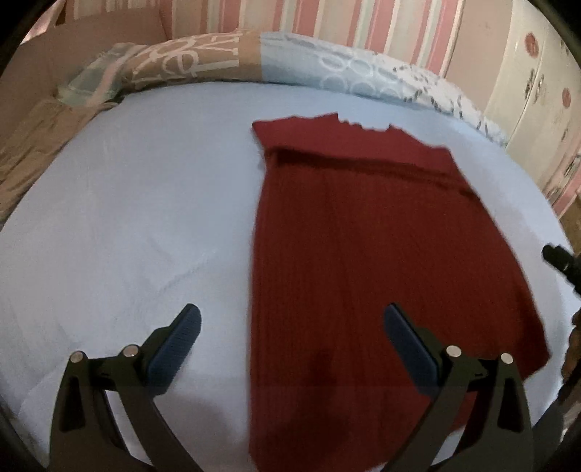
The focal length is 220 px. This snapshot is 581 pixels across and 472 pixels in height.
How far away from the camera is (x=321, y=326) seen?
16.1 cm

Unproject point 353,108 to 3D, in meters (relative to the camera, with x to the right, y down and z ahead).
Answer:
(0.172, -0.358, 0.522)

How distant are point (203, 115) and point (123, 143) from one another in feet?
0.61

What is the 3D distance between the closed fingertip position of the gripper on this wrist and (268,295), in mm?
46

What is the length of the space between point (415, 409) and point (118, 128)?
711mm

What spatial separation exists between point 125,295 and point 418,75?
1170 mm

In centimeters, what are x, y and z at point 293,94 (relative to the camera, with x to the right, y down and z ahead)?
(0.9, -40.6, 53.7)

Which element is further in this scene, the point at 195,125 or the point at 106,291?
the point at 195,125

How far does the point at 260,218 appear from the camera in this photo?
8.69 inches

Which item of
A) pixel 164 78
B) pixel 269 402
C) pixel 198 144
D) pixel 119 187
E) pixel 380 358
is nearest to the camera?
pixel 269 402

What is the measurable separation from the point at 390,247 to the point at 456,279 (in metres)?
0.09

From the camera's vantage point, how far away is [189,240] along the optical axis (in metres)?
0.21

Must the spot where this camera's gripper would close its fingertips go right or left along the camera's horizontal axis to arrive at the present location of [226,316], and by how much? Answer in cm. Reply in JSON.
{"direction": "left", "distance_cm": 5.3}

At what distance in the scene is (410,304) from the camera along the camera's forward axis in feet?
0.58

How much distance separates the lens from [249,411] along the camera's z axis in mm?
127

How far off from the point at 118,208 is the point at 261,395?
272 millimetres

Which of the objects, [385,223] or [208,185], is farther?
[208,185]

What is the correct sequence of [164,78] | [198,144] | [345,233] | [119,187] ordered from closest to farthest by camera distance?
[345,233] < [119,187] < [198,144] < [164,78]

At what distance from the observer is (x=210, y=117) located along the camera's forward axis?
404 millimetres

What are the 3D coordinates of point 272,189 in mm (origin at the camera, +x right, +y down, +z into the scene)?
(-21, -56, 249)

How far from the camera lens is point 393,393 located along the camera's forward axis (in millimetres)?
128

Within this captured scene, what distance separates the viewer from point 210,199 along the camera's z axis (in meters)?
0.25

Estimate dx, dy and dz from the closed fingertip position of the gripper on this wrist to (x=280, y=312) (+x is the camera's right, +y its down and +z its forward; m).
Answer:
(-0.007, 0.021, 0.034)

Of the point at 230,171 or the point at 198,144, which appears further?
the point at 198,144

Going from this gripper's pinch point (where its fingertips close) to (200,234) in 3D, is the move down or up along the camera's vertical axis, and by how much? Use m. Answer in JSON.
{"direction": "up", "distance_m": 0.040}

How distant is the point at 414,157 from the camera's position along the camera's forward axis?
34.0cm

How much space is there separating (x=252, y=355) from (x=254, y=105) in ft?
1.68
